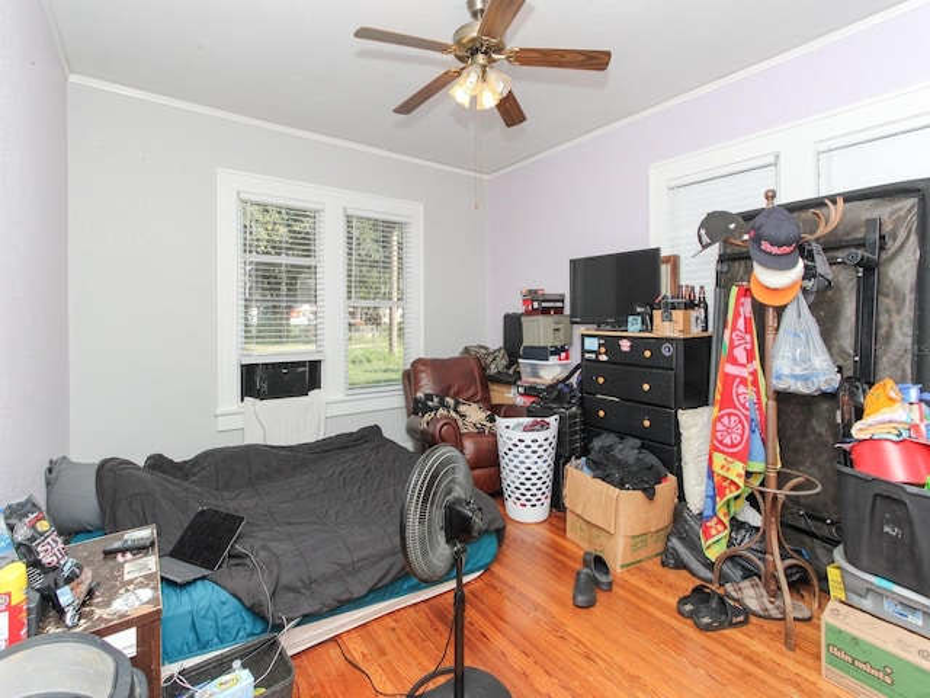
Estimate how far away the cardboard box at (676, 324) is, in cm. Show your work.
Endpoints: (652, 330), (702, 330)
True size ≈ 28.5 cm
Size in the image = 702 - 652 = 50 px
Focal length ≈ 480 px
Distance from the camera = focal length · true size / size in the image = 480 · 28.5 / 50 = 273.6 cm
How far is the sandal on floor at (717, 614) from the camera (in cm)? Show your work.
Endpoints: (692, 616), (749, 616)
True size ≈ 24.4 cm
Size in the image = 749 - 692 = 57 px
Distance from the camera = focal length · true size / size in the image = 480 · 24.4 / 57 = 205.5 cm
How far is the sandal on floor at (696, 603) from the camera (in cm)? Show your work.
Endpoints: (679, 614), (709, 588)
True size ≈ 18.1 cm
Size in the image = √((709 - 679)² + (614 - 588)²) = 40 px
Distance from the camera = focal length · true size / size in the image = 480 · 18.1 / 40 = 217.2 cm
